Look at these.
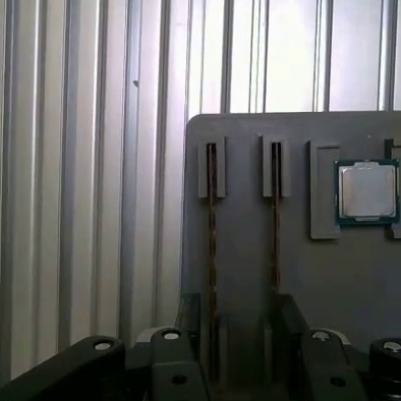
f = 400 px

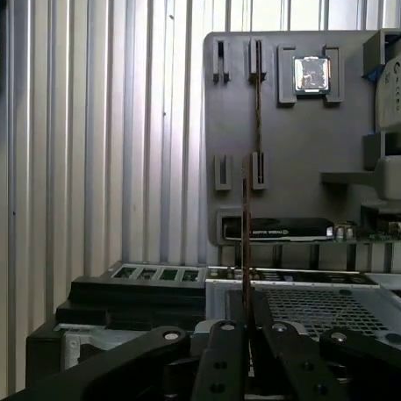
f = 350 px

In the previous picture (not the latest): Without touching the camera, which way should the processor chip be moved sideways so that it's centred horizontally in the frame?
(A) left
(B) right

(A) left

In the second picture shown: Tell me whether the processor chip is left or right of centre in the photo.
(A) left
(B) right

(B) right

